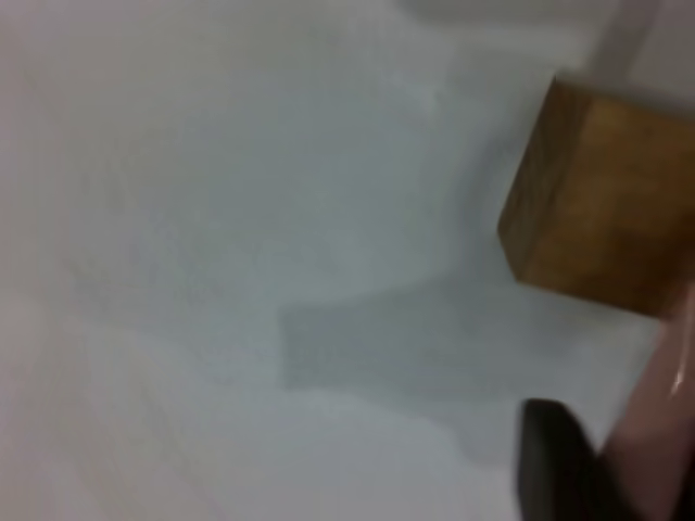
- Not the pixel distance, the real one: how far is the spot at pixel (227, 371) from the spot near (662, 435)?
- 0.10 meters
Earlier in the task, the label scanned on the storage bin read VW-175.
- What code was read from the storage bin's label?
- VW-175
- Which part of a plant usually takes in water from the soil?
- The roots
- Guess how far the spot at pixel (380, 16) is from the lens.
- 0.13 meters
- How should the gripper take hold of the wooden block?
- Close the jaws on two opposite flat sides and lift it gently.
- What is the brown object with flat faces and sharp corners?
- A wooden block
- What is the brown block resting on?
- It is resting on a pale, whitish surface.
